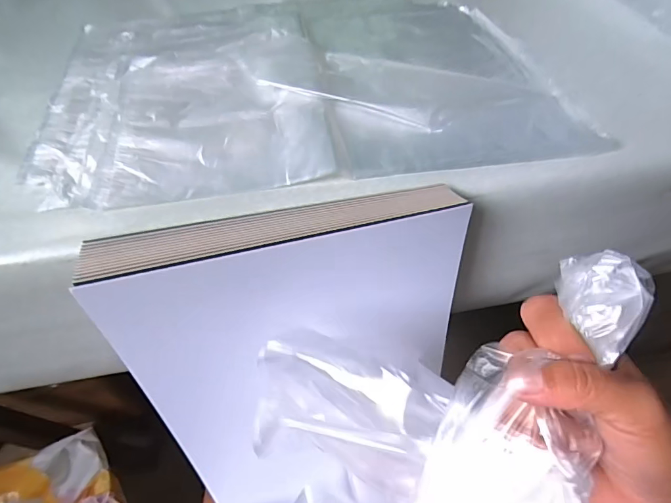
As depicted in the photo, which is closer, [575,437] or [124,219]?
[575,437]

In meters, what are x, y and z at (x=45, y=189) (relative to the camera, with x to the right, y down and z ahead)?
(-0.222, -0.047, 0.325)

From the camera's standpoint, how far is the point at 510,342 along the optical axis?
0.201 m

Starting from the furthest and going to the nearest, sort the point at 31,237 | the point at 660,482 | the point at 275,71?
1. the point at 275,71
2. the point at 31,237
3. the point at 660,482

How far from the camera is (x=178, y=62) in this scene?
44.2 centimetres

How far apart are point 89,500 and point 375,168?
641 millimetres

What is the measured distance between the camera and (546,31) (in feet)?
1.805

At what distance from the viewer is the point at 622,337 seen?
0.584ft

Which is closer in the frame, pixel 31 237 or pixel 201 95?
pixel 31 237

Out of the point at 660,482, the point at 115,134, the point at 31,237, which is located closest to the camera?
the point at 660,482

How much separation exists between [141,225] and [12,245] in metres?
0.086

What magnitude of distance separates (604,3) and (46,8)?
70.6 cm

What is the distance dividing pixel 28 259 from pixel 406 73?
1.168ft

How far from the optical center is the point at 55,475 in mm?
599

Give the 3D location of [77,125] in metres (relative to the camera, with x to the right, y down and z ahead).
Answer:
(-0.229, -0.112, 0.378)

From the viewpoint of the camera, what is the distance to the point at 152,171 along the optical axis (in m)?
0.340

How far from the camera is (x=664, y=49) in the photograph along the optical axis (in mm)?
455

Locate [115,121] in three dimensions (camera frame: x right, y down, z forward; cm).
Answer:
(-19.6, -11.6, 37.9)

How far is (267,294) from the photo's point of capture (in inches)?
13.56

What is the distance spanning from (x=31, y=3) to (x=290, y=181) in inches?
20.75

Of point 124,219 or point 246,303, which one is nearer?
point 124,219

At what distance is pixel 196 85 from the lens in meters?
0.422

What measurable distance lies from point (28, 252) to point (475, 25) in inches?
20.16
